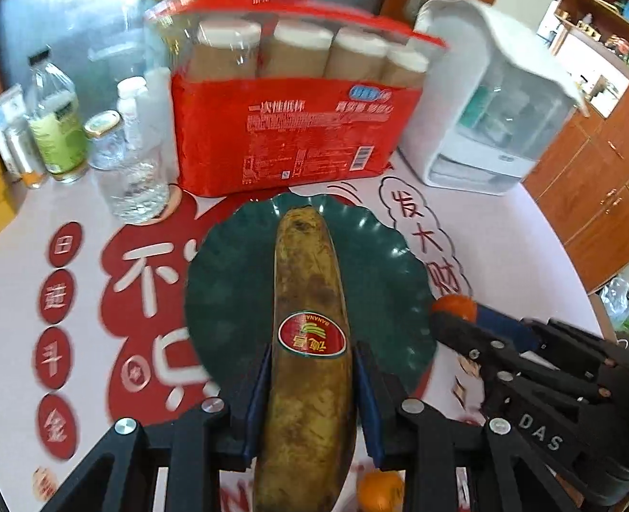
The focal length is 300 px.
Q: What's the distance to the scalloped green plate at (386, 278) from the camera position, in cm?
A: Approx. 29.8 centimetres
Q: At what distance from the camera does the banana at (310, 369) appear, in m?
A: Approx. 0.093 metres
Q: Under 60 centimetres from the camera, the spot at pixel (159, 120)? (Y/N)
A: Y
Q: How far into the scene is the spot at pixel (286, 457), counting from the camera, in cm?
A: Approx. 7.7 centimetres
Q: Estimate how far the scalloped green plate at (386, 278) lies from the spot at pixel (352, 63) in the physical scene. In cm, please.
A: Approx. 22.2 centimetres
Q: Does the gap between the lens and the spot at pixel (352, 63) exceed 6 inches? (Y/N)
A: Y
